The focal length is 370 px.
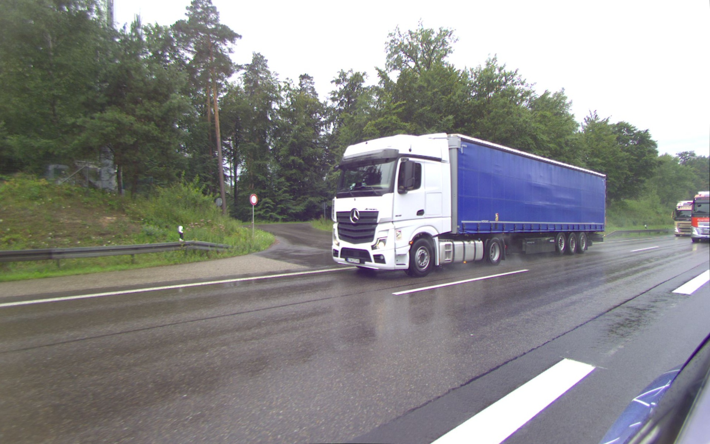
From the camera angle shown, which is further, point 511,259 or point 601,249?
point 601,249

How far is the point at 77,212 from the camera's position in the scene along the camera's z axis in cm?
1344

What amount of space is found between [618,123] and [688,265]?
196ft

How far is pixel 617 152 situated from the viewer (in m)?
48.8

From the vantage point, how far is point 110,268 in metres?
11.5

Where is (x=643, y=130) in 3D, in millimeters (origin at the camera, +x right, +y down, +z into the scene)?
(45782, -13060, 57388)

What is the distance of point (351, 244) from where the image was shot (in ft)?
34.2

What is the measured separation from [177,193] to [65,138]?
590 centimetres

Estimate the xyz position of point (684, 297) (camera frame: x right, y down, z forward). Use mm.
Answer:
(6604, 1509, 7257)

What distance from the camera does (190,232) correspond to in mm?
14717

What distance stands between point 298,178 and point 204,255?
43996 mm

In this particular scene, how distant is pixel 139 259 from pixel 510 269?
12159mm

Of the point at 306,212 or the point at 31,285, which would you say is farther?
the point at 306,212

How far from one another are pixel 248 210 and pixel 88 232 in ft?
145

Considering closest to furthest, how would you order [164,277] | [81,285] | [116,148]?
[81,285], [164,277], [116,148]

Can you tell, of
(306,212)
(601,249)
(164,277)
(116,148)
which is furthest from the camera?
(306,212)

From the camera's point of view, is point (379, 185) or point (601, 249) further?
point (601, 249)

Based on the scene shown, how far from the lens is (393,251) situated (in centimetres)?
928

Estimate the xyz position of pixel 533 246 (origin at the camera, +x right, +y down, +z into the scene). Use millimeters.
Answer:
(6274, 946, 12546)

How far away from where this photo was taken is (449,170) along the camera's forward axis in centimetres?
1062

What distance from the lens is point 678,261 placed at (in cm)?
1364

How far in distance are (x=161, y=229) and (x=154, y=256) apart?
260 centimetres

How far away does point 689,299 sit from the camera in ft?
22.7
